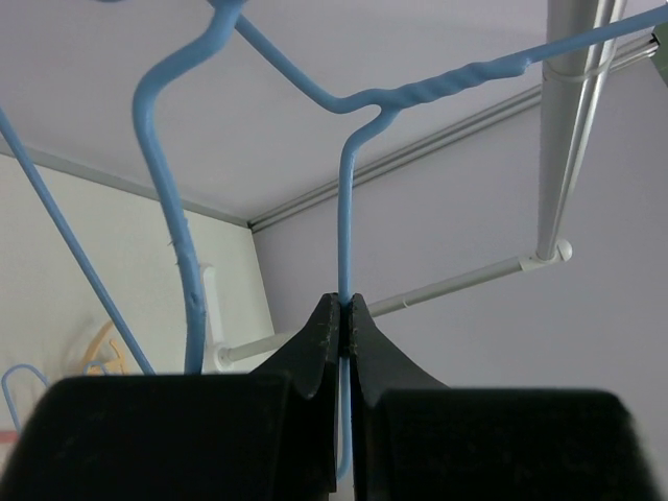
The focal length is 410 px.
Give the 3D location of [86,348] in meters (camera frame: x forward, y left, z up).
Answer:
(0.559, 0.351, -0.134)

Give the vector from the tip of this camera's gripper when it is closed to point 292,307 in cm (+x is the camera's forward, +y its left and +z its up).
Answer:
(86.9, 11.7, -12.1)

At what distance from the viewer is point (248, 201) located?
3.186 feet

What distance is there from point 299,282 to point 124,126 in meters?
0.537

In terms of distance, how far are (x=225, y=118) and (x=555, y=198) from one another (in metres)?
0.556

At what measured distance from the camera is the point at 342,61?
24.15 inches

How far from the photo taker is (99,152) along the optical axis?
652 mm

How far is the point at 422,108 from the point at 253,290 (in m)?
0.549

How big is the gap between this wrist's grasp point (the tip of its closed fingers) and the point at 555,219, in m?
0.229

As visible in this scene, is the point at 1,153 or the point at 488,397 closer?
the point at 488,397

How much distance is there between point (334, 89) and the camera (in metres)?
0.670

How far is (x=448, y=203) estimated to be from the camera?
901 mm

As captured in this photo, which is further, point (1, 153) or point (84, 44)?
point (1, 153)

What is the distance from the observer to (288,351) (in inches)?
3.67

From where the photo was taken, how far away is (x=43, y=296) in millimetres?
532

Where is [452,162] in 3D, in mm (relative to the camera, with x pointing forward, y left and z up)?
(908, -252, 198)

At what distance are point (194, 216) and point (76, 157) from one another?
0.859ft

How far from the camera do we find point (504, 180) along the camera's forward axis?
858 millimetres

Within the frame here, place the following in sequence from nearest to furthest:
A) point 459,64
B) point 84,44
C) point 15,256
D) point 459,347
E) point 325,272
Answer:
point 84,44 → point 15,256 → point 459,64 → point 459,347 → point 325,272

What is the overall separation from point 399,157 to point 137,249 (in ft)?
1.920

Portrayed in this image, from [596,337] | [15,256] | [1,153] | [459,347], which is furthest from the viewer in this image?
[459,347]

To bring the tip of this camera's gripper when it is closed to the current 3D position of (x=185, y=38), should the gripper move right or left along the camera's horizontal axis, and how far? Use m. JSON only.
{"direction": "left", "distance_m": 0.192}

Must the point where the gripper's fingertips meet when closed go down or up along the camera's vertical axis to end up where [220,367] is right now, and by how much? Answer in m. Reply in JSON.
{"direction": "down", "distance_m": 0.193}

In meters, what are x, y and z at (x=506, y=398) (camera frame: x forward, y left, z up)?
(0.032, -0.013, -0.012)

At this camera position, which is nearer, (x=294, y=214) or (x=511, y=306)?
(x=511, y=306)

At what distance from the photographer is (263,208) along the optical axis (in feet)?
3.369

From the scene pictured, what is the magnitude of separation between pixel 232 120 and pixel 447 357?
2.049ft
